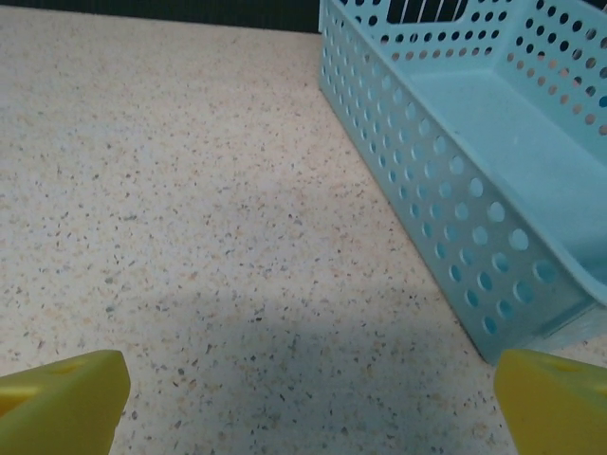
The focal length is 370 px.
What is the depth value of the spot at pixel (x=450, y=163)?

about 171 mm

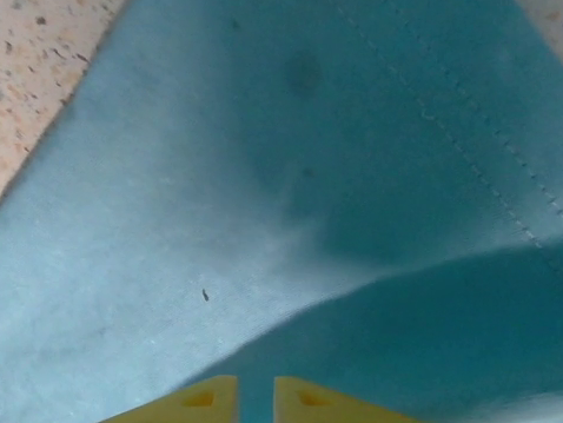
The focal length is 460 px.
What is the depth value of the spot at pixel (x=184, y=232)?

about 122 mm

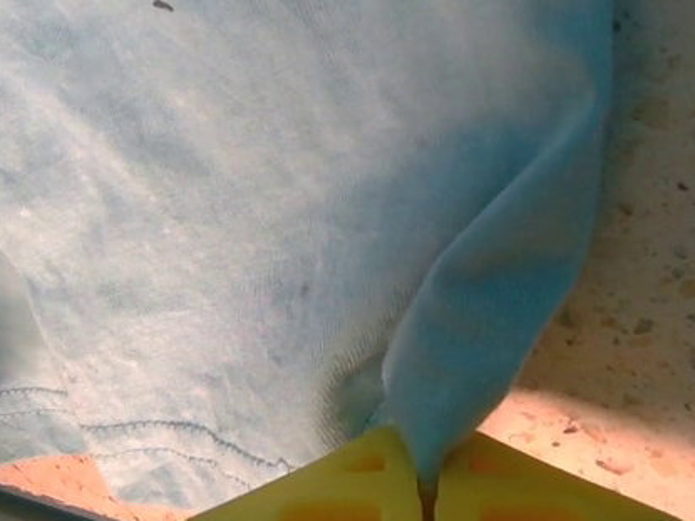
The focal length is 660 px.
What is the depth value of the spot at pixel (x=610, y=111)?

about 71 mm

